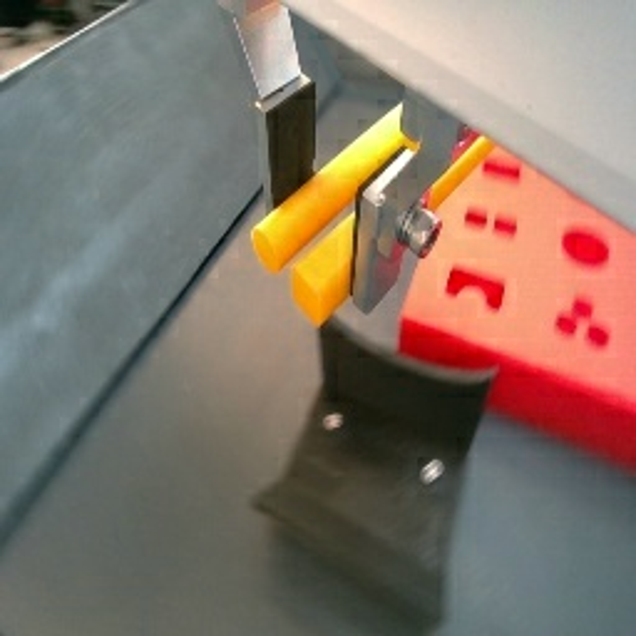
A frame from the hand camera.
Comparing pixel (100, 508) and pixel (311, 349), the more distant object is pixel (311, 349).
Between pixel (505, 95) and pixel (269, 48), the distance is 0.082 m.
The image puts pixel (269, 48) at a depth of 0.121 m.
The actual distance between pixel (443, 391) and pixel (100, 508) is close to 0.258 m.
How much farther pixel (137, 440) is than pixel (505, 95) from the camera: 0.252 m.
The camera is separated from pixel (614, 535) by 0.251 m.
